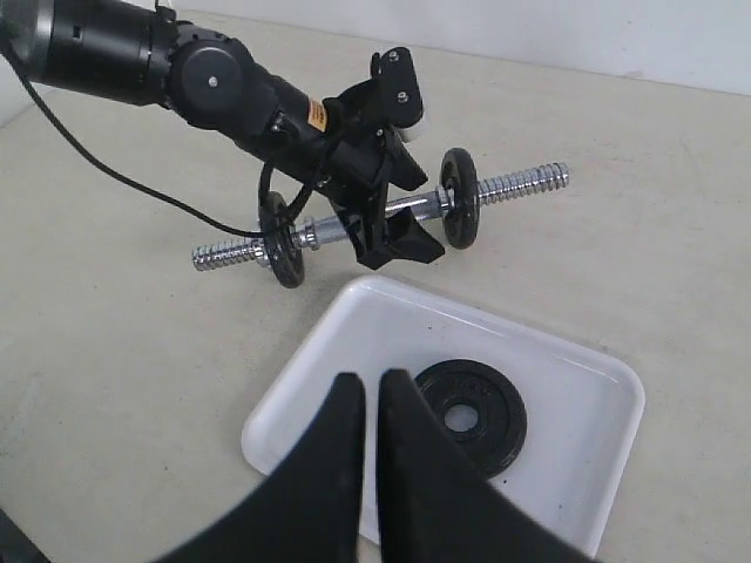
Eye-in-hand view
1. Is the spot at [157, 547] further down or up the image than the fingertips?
Down.
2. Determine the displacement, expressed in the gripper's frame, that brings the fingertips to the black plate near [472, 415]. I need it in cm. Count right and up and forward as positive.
(+7.8, -19.2, +26.4)
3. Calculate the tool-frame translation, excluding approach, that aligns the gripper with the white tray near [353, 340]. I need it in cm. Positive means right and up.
(-1.2, -17.3)
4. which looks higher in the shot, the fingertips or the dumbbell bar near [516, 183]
The dumbbell bar near [516, 183].
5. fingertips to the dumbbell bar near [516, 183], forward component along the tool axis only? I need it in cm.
40.5
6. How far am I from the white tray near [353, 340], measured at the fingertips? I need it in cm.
38.7
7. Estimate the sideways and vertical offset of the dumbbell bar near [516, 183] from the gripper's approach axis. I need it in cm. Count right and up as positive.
(+13.4, -4.7)
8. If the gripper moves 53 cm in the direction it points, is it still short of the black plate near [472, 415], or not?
No.
